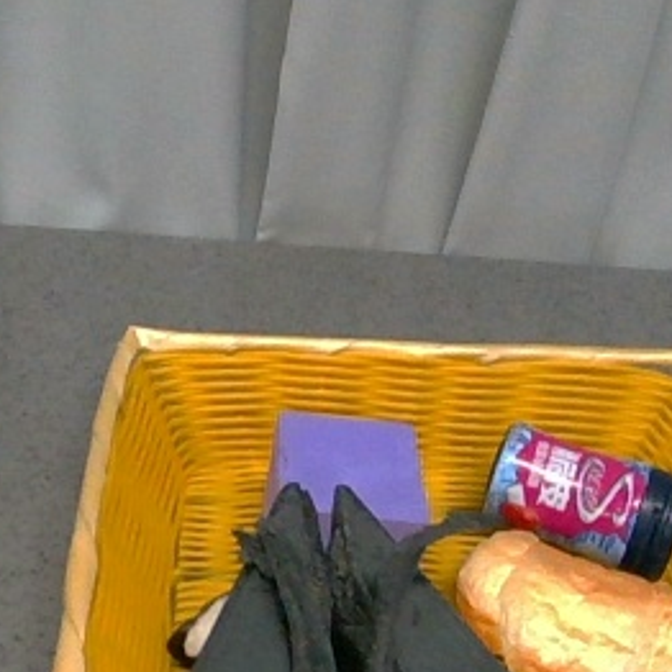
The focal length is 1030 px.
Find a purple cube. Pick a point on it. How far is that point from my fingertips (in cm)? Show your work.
Where the fingertips would meet: pixel (309, 519), depth ≈ 10.2 cm
Purple cube: pixel (347, 465), depth ≈ 40.8 cm
Ahead = object depth - fingertip depth = 40.8 - 10.2 = 30.6 cm
Right of the fingertips ≈ 4.6 cm
Down from the fingertips ≈ 3.4 cm
Straight-line distance = √(ahead² + right² + down²) = √(30.6² + 4.6² + 3.4²) = 31.1 cm
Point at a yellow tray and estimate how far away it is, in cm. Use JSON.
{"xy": [85, 601], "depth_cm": 34.4}
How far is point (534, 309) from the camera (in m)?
0.64
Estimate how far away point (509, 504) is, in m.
0.44
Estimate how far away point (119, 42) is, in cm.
61.2
